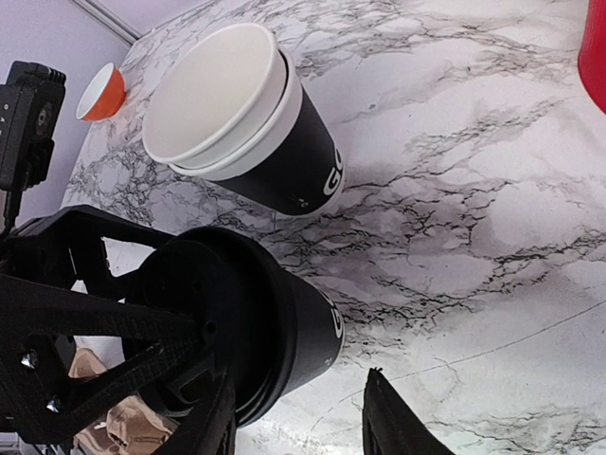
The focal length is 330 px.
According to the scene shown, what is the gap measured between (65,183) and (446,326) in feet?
2.36

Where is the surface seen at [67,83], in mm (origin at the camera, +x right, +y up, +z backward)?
(-492, 304, -542)

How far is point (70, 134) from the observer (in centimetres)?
57.0

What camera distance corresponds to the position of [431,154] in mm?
213

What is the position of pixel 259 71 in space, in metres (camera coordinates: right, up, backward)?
(-0.015, 0.066, -0.130)

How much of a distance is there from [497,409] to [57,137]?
31.27 inches

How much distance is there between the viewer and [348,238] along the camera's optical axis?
22.5 centimetres

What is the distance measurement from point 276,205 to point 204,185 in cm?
13.1

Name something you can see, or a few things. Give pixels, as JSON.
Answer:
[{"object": "small orange bowl", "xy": [99, 92]}]

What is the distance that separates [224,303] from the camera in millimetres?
108

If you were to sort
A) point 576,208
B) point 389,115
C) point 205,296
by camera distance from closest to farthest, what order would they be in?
1. point 205,296
2. point 576,208
3. point 389,115

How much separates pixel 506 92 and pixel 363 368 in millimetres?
221

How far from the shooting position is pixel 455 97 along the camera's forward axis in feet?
0.70

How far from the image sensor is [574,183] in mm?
156

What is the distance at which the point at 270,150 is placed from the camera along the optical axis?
15.4cm

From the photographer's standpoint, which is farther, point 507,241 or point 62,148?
point 62,148

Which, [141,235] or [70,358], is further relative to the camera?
[141,235]

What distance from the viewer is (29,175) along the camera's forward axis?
0.11 meters
